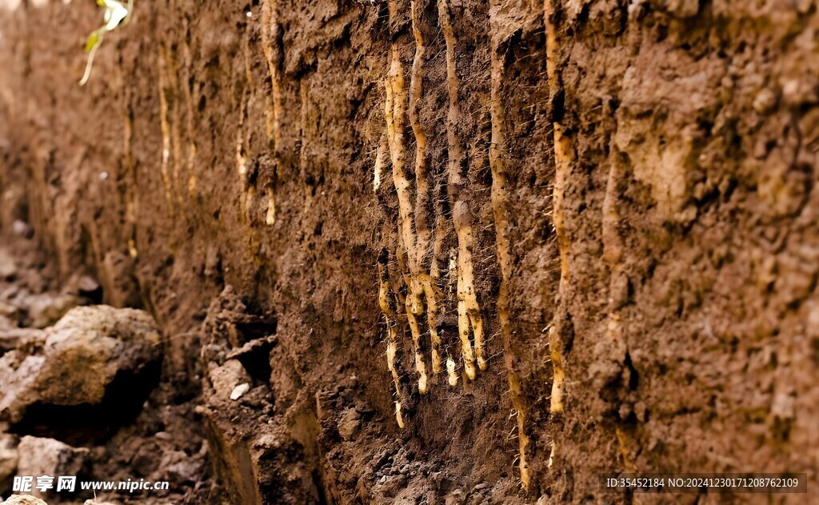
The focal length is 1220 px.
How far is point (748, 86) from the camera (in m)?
1.393
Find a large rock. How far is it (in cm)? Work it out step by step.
Pixel: (49, 459)
Opposite edges: (18, 457), (87, 462)
Size in pixels = √((87 − 18)² + (462 − 457)²) = 69 px
Actual size ≈ 13.0 cm
Distance = focal length × actual size / size in pixels = 1220 × 13.0 / 69 = 229.9 cm
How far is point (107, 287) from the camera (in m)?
2.798
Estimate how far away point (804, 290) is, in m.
1.356
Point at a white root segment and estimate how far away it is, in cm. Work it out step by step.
Pixel: (469, 295)
Opposite edges: (461, 202), (473, 378)
Size in pixels = √((473 − 461)² + (378 − 202)²) = 176 px
Actual size ≈ 25.8 cm
Distance = focal length × actual size / size in pixels = 1220 × 25.8 / 176 = 178.8 cm
